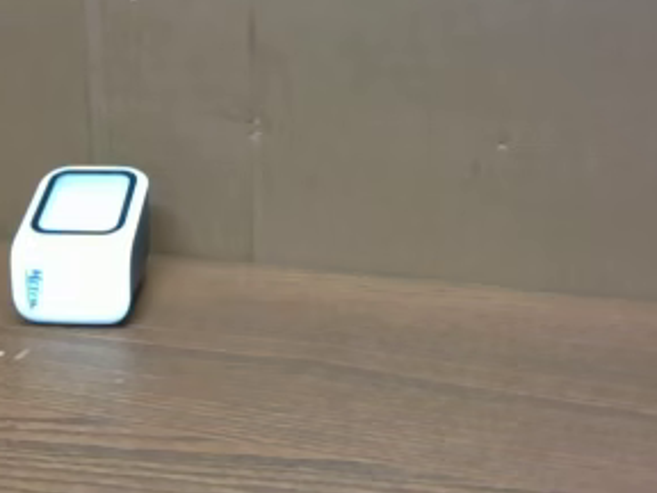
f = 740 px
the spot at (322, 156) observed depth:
606 millimeters
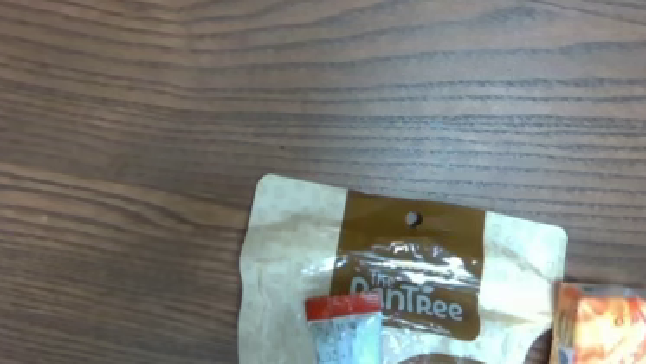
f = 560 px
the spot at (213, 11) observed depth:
276 millimeters
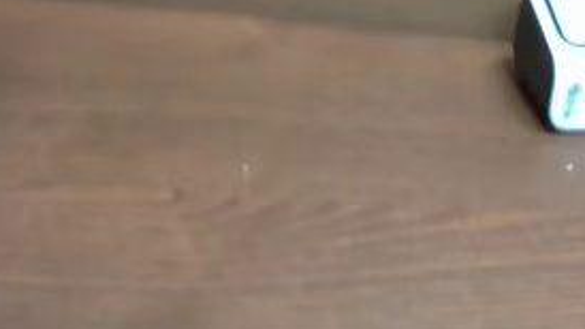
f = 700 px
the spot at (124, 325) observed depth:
368 millimeters
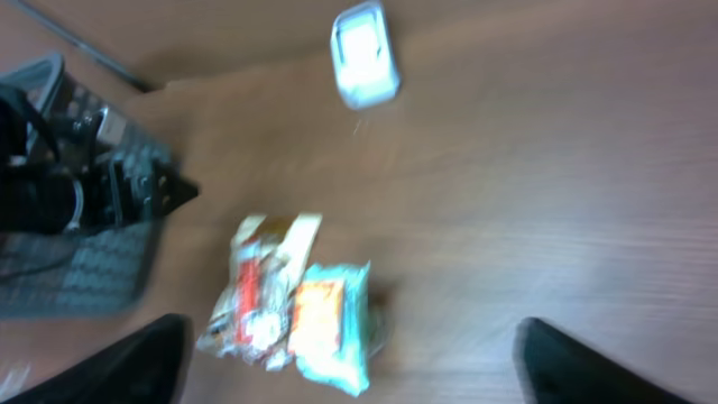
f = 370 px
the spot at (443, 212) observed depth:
505 millimeters
